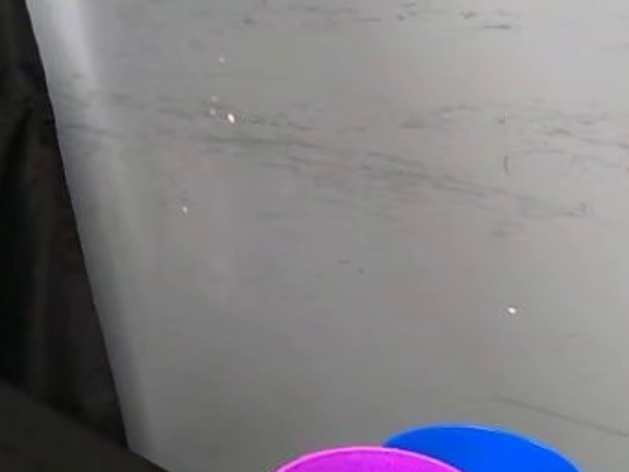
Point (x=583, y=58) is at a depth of 53.8 centimetres.
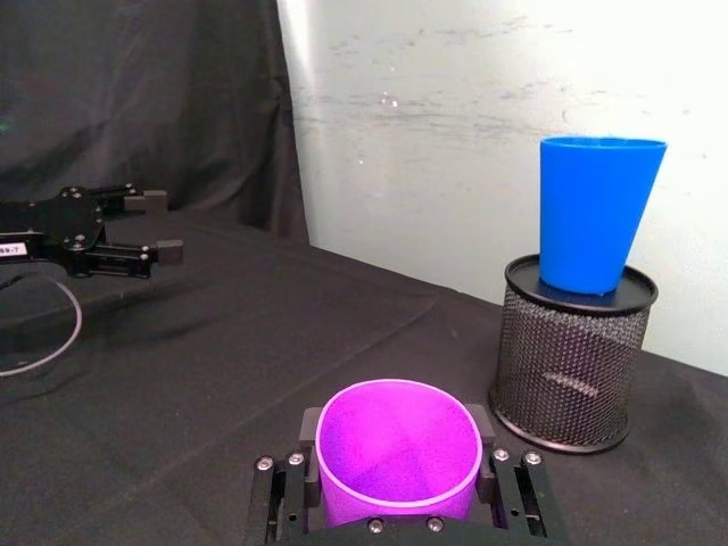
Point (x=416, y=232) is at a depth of 87.7 centimetres.
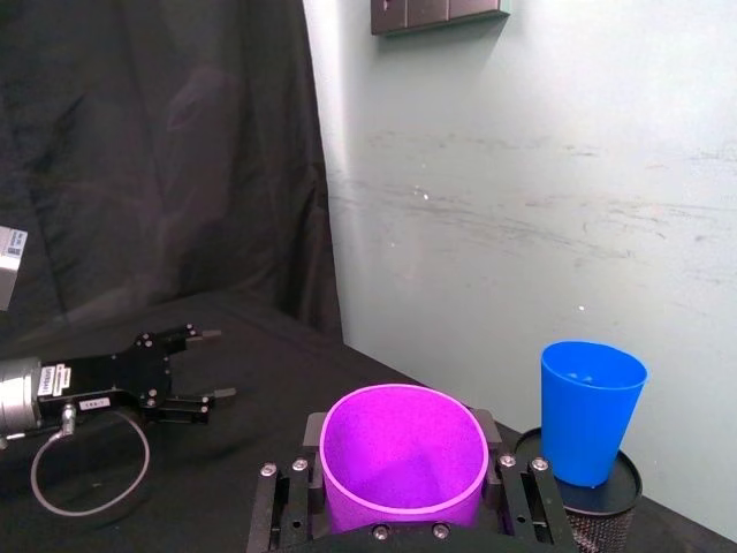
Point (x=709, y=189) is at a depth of 56.2 centimetres.
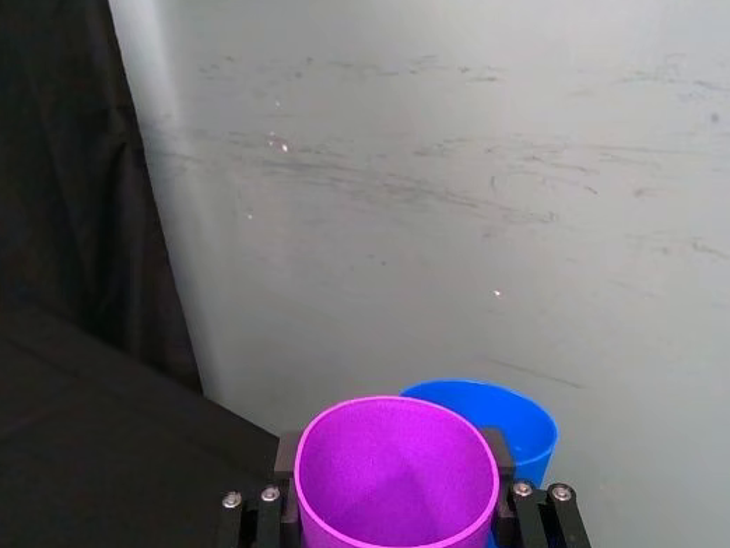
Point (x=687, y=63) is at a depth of 46.0 centimetres.
